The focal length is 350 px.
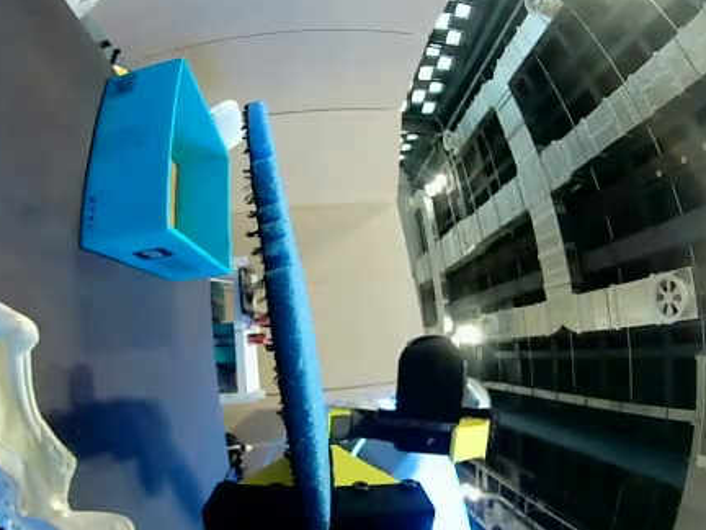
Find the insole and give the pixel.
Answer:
(290, 342)

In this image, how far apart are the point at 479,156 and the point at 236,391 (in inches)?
238.61

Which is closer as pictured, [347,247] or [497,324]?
[347,247]

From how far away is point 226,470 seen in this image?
0.86 meters

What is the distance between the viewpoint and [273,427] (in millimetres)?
2070

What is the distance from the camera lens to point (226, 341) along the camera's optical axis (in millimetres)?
1776

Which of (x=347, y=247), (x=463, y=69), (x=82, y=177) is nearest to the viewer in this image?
(x=82, y=177)

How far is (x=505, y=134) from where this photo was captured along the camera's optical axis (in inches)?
203.76

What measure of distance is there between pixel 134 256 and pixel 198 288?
45.5cm

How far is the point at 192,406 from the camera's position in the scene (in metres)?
0.71

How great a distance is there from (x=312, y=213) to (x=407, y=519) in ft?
9.17

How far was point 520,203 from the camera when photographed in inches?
202.07

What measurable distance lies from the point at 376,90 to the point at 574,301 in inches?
153.19

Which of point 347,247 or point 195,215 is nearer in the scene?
point 195,215

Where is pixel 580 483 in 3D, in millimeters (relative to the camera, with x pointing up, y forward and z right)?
(-3033, 3552, 3537)

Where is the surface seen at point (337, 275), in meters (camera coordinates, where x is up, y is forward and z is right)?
(-0.079, 2.599, -0.116)

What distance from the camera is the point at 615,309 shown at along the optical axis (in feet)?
11.34

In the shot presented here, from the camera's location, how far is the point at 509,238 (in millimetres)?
5729
